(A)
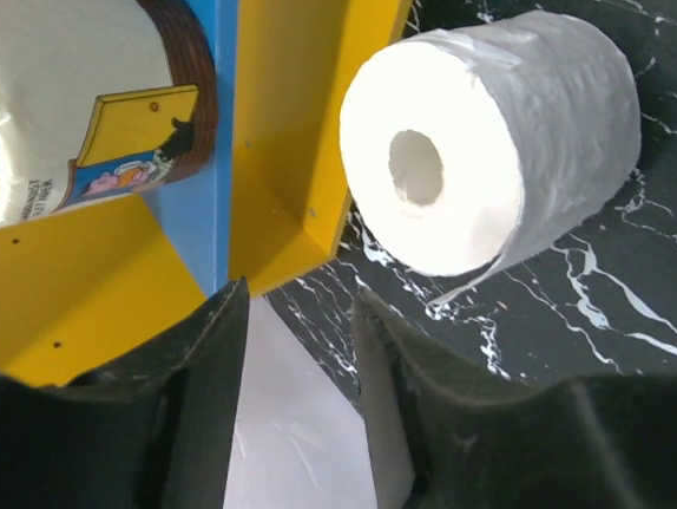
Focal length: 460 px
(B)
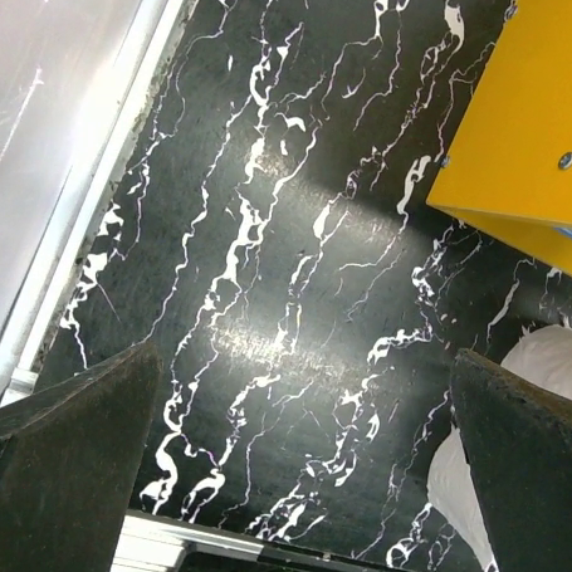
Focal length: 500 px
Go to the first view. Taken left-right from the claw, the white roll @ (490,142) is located 73 millimeters right.
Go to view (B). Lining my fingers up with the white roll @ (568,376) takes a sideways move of 217 millimeters right.
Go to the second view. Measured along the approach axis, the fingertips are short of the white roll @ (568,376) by 127 millimeters.
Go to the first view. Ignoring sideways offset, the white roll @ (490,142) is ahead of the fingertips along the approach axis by 58 millimeters.
